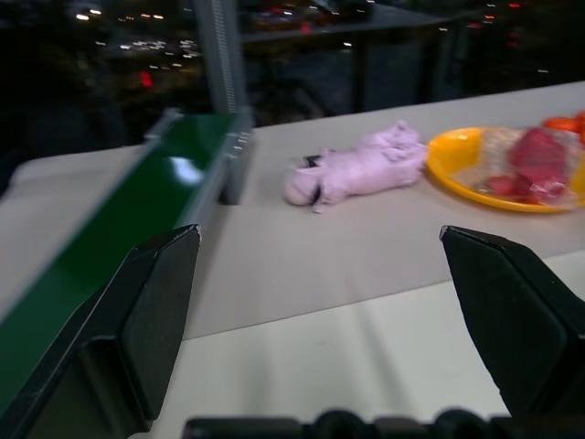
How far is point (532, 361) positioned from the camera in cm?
6.7

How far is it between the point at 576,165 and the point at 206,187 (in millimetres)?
387

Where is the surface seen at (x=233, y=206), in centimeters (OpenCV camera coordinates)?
(-6.4, -1.6, 39.6)

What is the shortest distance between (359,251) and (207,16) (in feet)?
1.853

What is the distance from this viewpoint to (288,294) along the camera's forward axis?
292mm

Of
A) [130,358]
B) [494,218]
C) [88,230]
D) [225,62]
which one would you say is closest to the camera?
[130,358]

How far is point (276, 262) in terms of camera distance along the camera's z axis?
322 mm

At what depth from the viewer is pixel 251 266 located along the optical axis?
32.1 cm

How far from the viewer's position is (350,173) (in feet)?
1.197

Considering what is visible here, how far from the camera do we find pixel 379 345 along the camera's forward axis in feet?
0.814

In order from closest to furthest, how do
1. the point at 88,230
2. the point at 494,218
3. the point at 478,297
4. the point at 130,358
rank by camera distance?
the point at 130,358, the point at 478,297, the point at 88,230, the point at 494,218

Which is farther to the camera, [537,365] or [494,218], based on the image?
[494,218]

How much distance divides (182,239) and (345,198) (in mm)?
313

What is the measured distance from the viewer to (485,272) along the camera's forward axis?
0.268ft

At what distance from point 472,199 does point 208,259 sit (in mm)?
274

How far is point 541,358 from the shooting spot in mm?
64

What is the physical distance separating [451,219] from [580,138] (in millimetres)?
238

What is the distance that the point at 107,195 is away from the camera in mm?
308

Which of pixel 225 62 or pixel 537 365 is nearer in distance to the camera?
pixel 537 365

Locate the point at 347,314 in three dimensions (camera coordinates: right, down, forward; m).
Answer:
(0.042, 0.071, 0.272)

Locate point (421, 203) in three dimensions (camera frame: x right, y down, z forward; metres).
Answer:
(0.136, -0.018, 0.377)

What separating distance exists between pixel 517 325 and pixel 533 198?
12.97 inches

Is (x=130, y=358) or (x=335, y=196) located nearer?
(x=130, y=358)
